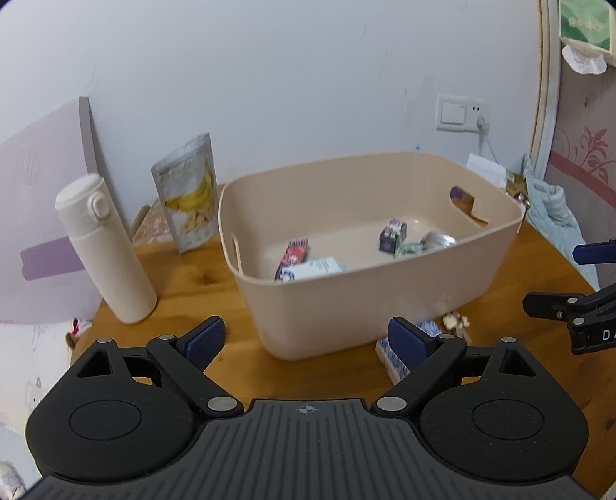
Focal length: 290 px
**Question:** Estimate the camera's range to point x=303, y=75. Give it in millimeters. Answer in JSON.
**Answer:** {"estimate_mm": 498}

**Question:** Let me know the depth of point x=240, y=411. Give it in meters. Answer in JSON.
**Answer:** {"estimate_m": 0.060}

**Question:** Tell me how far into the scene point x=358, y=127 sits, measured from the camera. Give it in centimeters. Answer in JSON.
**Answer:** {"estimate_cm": 58.2}

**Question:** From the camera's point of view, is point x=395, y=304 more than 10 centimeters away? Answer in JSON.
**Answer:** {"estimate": true}

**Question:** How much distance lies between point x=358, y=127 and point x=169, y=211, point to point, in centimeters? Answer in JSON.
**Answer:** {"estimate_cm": 43.0}

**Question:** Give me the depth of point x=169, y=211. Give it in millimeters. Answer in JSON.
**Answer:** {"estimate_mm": 371}

